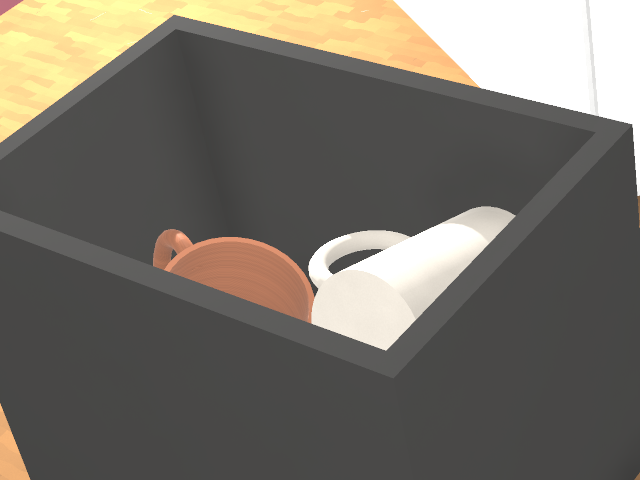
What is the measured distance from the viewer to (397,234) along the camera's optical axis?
2.791 ft

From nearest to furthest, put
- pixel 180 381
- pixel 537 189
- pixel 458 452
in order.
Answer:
pixel 458 452, pixel 180 381, pixel 537 189

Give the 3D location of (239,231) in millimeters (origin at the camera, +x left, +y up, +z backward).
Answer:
(50, 5, -1011)

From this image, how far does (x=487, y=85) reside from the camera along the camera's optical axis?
1.222 meters

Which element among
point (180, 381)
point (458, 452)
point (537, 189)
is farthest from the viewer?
point (537, 189)

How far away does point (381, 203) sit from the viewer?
2.978 ft

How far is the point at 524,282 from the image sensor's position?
0.730 meters

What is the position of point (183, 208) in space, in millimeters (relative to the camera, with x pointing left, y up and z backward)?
(82, 19, -978)

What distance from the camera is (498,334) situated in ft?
2.372

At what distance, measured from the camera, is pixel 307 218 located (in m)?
0.959

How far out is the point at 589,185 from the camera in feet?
2.481

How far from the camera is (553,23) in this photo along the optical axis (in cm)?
105.5

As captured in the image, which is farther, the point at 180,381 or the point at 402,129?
the point at 402,129

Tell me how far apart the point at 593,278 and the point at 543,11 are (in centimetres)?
32.6

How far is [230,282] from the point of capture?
34.52 inches

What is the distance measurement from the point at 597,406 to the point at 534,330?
0.323 ft

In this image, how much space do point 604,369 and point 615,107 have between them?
27.6 centimetres

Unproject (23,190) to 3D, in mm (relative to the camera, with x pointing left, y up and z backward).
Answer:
(159, 27, -869)

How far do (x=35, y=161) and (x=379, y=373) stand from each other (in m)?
0.288

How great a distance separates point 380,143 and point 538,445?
19.3 centimetres

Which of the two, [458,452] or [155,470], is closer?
[458,452]

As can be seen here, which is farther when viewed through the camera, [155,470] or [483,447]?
[155,470]

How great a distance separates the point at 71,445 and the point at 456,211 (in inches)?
9.70
